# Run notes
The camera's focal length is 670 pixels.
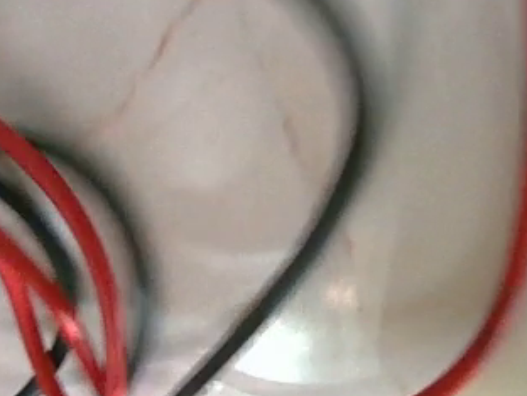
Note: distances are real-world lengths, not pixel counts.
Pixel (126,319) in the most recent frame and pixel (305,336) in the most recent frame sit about 3 cm from each other.
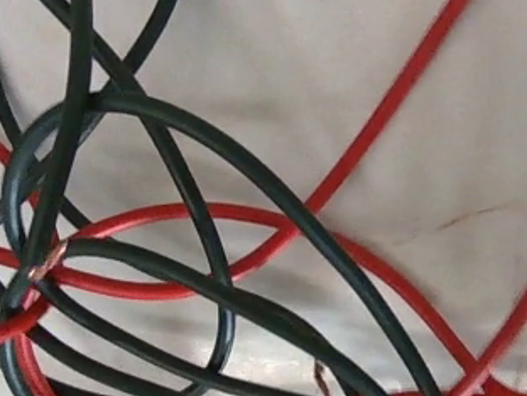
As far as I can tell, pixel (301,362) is 14 cm from the camera.
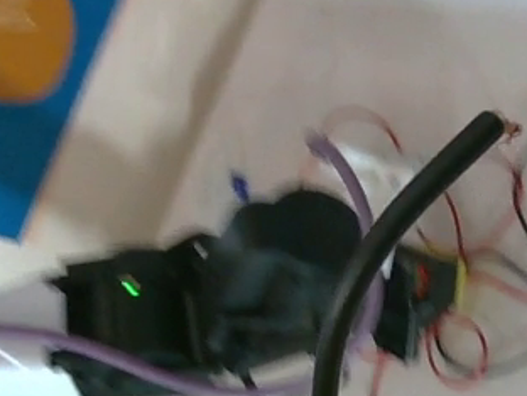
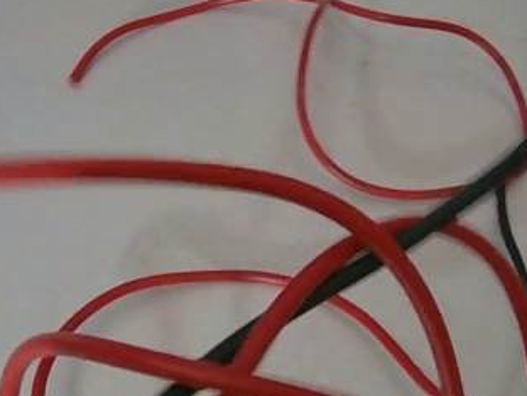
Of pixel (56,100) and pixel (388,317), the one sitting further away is pixel (56,100).
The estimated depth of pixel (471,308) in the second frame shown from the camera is 12 cm.
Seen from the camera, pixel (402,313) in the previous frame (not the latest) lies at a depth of 42 cm.
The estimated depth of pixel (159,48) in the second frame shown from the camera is 14 cm.
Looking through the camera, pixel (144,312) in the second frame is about 15 cm away.
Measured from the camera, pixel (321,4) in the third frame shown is 74 cm away.
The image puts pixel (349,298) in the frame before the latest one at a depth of 8 cm.
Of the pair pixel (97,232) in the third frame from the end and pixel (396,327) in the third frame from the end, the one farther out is pixel (97,232) in the third frame from the end.
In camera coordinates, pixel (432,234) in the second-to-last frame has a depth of 53 cm.
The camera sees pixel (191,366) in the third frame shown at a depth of 36 cm.
